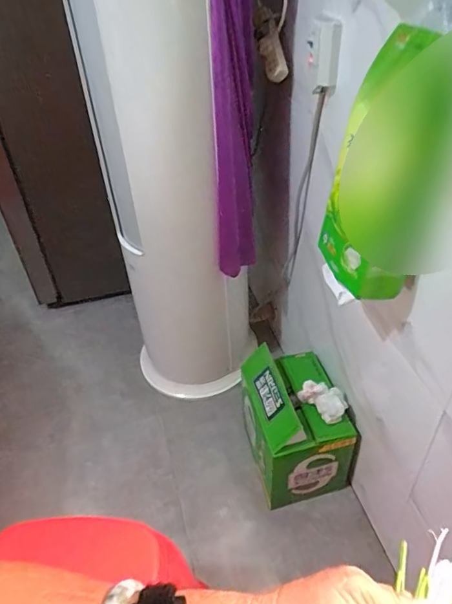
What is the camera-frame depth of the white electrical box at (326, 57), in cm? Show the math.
Edges: (325, 18), (318, 94)
Actual size parallel to the image plane: about 14.1 cm
Size in the image = sqrt((325 - 318)^2 + (94 - 18)^2) = 76 px
Focal length: about 470 px
Distance from the camera = focal length * actual size / size in the image = 470 * 14.1 / 76 = 87.2 cm
